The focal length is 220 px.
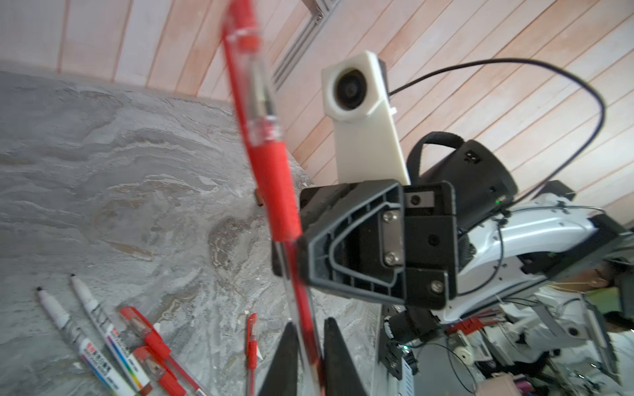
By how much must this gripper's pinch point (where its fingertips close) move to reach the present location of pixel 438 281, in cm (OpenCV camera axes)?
(7.0, -0.9, 2.7)

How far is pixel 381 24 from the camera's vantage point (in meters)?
0.66

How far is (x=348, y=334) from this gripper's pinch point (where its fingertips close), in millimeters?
417

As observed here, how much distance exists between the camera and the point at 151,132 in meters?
0.39

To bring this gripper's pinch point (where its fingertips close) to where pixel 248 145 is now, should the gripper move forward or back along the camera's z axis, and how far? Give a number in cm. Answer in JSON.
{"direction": "back", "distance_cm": 3.5}

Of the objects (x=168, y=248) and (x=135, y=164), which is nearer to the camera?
(x=168, y=248)

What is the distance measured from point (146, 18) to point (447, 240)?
0.56m

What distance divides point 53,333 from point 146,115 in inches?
13.51

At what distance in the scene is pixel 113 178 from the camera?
302 mm

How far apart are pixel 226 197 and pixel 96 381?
28.6 centimetres

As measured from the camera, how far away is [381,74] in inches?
4.88

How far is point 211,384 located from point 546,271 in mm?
442

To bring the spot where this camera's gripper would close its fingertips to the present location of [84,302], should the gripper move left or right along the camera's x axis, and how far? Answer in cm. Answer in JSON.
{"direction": "left", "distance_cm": 21.6}

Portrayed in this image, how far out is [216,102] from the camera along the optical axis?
24.52 inches

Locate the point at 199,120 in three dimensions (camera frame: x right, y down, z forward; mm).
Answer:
(-259, -178, 517)

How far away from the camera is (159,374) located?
218mm

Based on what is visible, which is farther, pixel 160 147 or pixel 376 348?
pixel 376 348

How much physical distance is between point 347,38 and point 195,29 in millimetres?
445

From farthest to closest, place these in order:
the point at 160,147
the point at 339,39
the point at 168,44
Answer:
the point at 339,39 > the point at 168,44 > the point at 160,147

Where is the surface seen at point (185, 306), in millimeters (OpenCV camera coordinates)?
(-155, 120, 274)

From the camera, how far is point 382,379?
449mm

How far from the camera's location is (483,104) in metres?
0.63

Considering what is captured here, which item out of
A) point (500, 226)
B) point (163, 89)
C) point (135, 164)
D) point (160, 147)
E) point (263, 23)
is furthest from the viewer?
point (263, 23)

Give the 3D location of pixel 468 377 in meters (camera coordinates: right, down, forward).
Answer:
(0.517, 0.540, 0.730)

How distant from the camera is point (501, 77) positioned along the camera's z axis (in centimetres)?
60.3

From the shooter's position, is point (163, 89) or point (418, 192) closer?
point (418, 192)

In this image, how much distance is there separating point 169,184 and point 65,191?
0.386ft
